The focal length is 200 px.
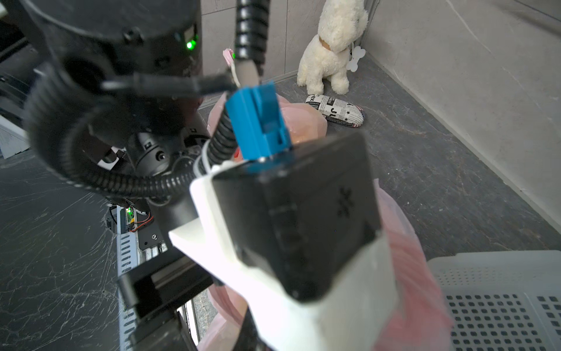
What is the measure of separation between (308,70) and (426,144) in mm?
356

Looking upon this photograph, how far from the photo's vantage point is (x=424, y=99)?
0.559 m

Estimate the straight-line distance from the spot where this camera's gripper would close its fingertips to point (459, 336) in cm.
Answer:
42.2

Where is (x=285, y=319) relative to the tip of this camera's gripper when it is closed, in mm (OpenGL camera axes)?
(2, 24, 56)

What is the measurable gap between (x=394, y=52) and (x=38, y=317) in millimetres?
1041

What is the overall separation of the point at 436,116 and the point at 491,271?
1.271 feet

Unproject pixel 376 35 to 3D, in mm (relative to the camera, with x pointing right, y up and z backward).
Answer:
(351, 430, -645)

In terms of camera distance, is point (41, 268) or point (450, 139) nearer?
point (41, 268)

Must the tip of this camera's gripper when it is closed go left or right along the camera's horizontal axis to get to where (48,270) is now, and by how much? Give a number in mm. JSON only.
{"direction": "left", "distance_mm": 452}

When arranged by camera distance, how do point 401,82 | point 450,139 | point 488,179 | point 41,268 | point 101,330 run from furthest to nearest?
point 401,82 > point 450,139 > point 488,179 > point 41,268 > point 101,330

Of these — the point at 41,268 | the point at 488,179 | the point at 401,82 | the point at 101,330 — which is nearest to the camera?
the point at 101,330

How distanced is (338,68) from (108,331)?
730 mm

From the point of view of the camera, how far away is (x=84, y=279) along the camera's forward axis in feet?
1.273

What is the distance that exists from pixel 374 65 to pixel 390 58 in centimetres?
4.8

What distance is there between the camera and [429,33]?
505mm

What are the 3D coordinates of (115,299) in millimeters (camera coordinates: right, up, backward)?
(-292, -218, -370)

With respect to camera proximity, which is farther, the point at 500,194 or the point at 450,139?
the point at 450,139

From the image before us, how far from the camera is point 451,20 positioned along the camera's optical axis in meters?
0.458

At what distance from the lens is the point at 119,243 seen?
0.417 meters

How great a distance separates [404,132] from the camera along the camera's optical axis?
510mm

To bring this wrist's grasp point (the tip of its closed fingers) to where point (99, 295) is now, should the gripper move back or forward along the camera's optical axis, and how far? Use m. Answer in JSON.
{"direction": "forward", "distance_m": 0.279}

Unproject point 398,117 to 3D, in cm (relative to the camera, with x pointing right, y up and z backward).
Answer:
(35.0, 14.9, -53.5)

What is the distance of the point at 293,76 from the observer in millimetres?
658

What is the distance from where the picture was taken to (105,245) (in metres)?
0.417

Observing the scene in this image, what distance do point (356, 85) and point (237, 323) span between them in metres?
0.649

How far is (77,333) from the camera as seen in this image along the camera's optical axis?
0.349 m
